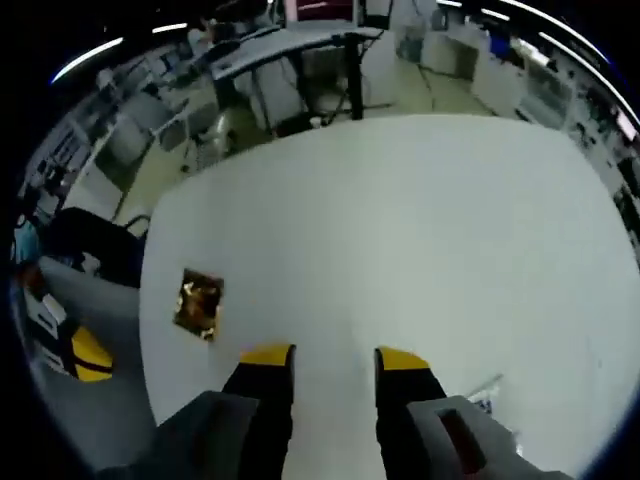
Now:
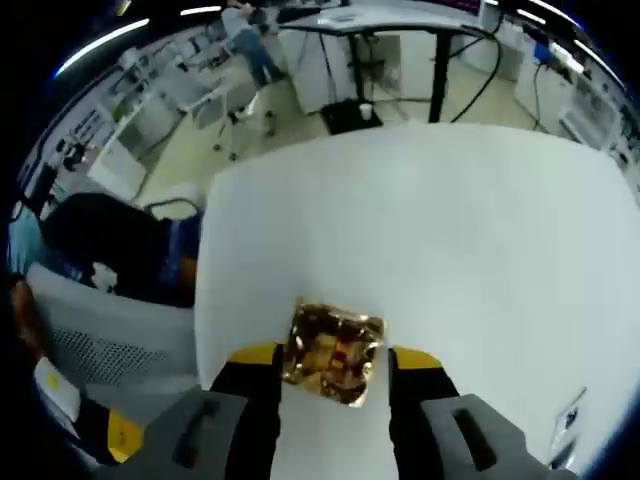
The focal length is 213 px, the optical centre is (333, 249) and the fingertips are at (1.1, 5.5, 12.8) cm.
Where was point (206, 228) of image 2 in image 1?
[151, 236]
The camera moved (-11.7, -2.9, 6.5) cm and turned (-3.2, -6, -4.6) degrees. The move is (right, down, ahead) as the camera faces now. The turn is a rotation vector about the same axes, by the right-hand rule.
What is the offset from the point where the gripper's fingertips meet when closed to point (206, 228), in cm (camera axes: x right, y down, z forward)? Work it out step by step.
Match in image 1: (151, 236)
Lens distortion: too large to triangulate
Estimated depth ≈ 18.6 cm
Right of the camera ≈ -12.8 cm
Down from the camera ≈ -2.2 cm
Offset = (right, down, depth) − fingertips = (-12.8, -2.2, 18.6) − (1.1, 5.5, 12.8) = (-13.9, -7.7, 5.8) cm
Between the fingers? no
